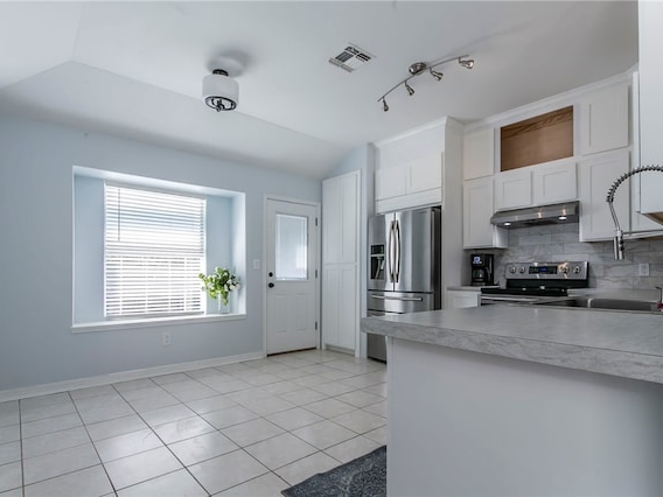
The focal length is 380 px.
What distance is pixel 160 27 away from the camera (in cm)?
248

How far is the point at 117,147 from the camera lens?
12.4ft

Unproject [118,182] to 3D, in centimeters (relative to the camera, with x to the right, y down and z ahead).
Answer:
(-230, -71, 408)

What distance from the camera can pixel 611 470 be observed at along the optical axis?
875mm

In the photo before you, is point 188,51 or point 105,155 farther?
point 105,155

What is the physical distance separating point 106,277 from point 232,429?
8.02 ft

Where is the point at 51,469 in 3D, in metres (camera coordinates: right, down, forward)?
(-1.53, 1.21, 2.06)

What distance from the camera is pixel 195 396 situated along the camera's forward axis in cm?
329

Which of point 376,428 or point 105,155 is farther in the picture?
point 105,155

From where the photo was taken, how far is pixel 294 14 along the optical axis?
237cm

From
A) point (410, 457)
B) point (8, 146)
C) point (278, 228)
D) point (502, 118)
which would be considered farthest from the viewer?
point (278, 228)

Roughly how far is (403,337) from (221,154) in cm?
379

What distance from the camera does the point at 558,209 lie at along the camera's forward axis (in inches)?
133

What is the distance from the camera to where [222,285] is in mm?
4628

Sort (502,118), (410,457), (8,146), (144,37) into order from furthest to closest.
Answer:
(502,118)
(8,146)
(144,37)
(410,457)

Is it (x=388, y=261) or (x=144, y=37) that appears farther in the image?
(x=388, y=261)

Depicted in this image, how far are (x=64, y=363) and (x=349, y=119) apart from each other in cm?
361

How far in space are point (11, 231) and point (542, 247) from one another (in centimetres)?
485

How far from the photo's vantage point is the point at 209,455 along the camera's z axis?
2235 millimetres

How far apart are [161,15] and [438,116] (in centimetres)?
271

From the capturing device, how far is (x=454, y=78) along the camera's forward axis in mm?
3232

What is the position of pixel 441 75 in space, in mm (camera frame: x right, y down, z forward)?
(889, -1401, 3108)

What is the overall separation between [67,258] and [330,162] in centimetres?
319
